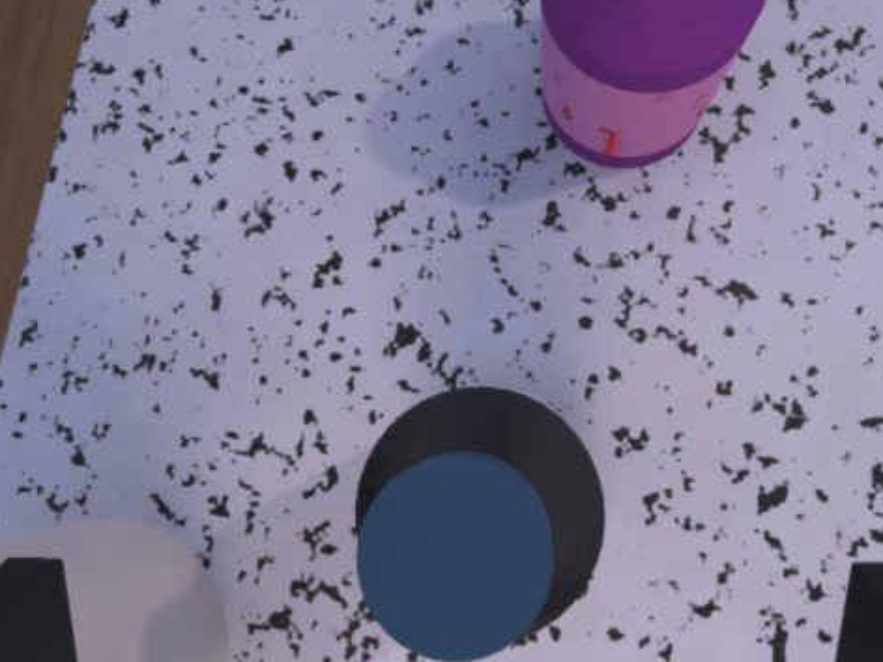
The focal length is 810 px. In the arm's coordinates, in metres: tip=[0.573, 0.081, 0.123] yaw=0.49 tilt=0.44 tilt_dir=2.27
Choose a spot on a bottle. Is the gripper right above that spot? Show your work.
Bottle: at (476, 522)
Where the gripper would land: (477, 590)
Error right in the picture: about -0.001 m
Error up in the picture: about 0.009 m
Picture right, in the arm's axes = (cos(yaw), sin(yaw)) = (cos(0.49), sin(0.49)) = (0.882, 0.471)
Picture up, in the arm's axes = (-sin(yaw), cos(yaw)) = (-0.471, 0.882)
Move = error right * picture right + error up * picture up = -0.001 * (0.882, 0.471) + 0.009 * (-0.471, 0.882) = (-0.005, 0.007) m
Target = tip + move = (0.573, 0.081) + (-0.005, 0.007) = (0.568, 0.088) m
Length of the move = sqrt((-0.005)^2 + 0.007^2) = 0.009 m
Lined up (within 0.02 m)? 0.009 < 0.02, so yes
